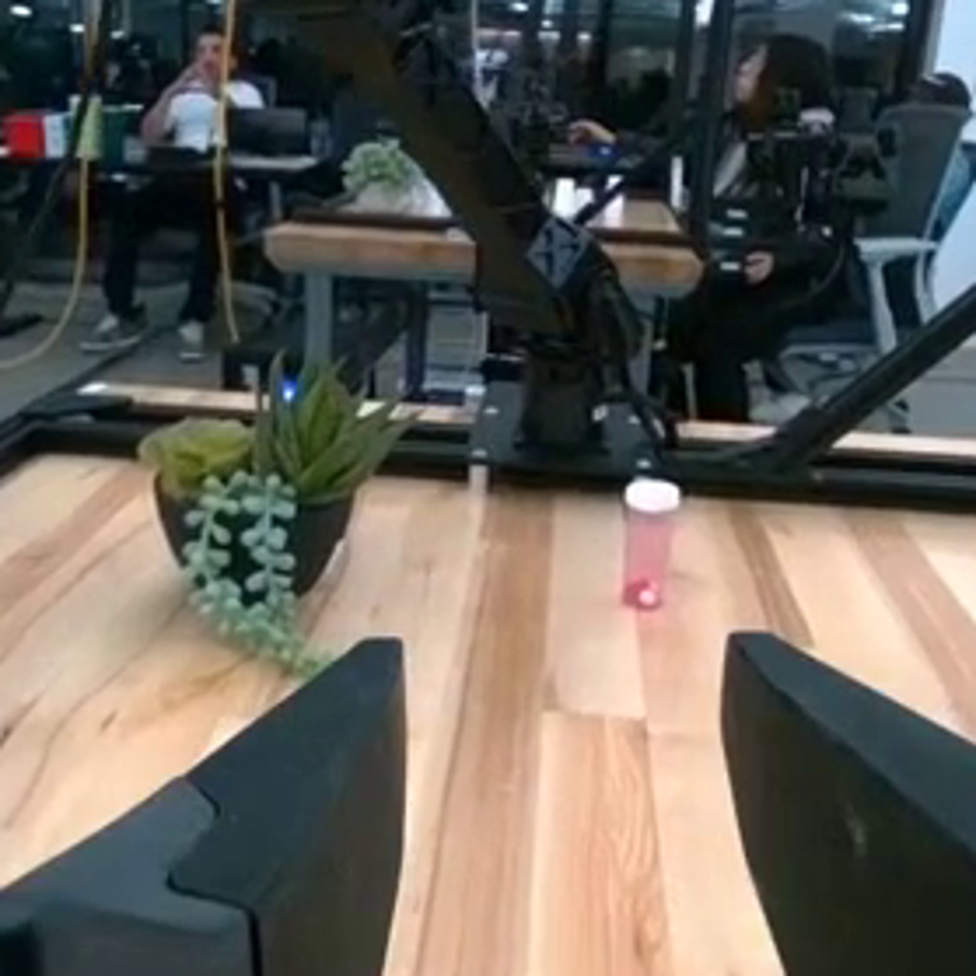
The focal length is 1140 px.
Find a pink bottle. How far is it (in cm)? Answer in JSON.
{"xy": [655, 498], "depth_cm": 58.6}
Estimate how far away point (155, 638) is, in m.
0.532
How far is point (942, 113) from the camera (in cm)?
241.1
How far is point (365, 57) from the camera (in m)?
0.552
